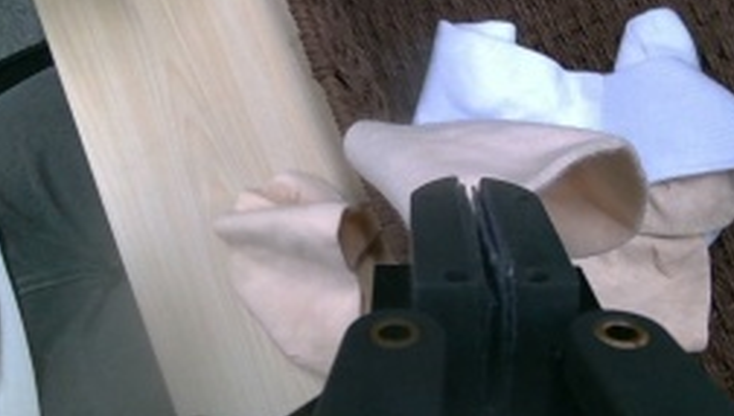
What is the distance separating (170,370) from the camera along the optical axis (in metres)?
0.39

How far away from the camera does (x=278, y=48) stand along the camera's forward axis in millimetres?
400

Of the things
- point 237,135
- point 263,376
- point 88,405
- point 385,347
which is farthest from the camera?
point 88,405

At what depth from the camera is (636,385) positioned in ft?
0.20

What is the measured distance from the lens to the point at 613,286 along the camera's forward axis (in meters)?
0.31

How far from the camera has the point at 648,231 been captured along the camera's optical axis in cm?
31.3

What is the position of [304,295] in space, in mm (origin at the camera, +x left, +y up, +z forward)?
(35, -50, 373)

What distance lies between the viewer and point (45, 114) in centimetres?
51.0

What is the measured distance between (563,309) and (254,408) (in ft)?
1.06

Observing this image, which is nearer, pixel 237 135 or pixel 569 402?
pixel 569 402

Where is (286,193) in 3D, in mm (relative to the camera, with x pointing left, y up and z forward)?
(47, 9, 383)

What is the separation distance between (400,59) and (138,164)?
0.582ft

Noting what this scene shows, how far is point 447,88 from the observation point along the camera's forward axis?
347mm

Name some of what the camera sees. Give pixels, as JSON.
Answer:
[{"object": "beige cloth", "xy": [525, 155]}]

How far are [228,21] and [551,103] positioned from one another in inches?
8.33

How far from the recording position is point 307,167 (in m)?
0.39

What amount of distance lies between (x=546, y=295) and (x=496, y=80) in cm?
28.3

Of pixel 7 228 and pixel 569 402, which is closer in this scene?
pixel 569 402
